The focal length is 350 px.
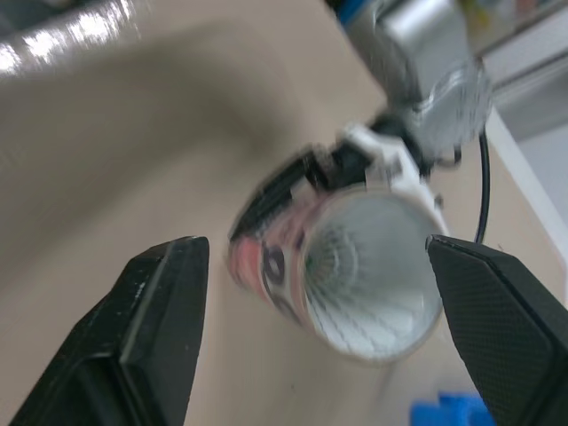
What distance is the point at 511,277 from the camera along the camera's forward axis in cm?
6.9

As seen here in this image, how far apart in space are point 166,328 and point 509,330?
6.6cm

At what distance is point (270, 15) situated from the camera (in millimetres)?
331

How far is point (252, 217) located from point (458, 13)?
169mm

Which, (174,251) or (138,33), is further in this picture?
(138,33)

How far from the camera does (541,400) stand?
6.1 cm

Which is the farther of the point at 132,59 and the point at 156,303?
the point at 132,59

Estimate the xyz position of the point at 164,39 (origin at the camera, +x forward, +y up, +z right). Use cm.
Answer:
(25.7, 13.2, -9.1)

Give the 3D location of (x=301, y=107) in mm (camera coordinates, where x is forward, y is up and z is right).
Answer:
(330, 102, 15)

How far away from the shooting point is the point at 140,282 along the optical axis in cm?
6.6

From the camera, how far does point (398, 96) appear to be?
228mm

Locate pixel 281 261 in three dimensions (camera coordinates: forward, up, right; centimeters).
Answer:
(16.3, -2.2, -0.2)

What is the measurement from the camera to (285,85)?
324mm

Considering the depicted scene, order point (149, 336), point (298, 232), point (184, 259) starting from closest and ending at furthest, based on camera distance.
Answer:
point (149, 336) → point (184, 259) → point (298, 232)

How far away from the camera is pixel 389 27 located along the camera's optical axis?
191mm

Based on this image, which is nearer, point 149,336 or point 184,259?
point 149,336

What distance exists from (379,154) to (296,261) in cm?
9.7

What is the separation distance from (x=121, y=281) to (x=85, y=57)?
0.215m

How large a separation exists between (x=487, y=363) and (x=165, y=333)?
0.223 ft

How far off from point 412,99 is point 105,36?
0.687ft

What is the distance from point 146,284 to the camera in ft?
0.216

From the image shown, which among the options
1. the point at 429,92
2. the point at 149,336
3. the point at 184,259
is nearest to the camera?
the point at 149,336

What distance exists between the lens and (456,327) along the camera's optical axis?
0.088 m
